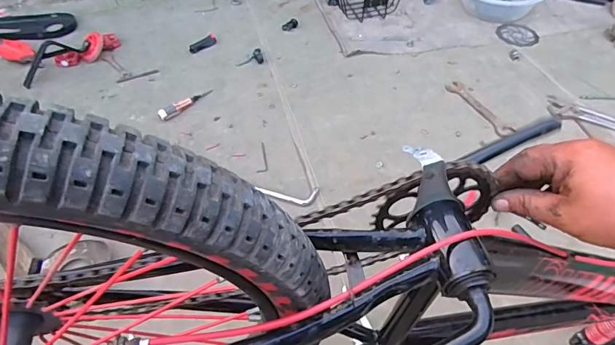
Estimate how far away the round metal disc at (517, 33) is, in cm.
156.3
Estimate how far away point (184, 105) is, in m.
1.202
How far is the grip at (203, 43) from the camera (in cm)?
143.2
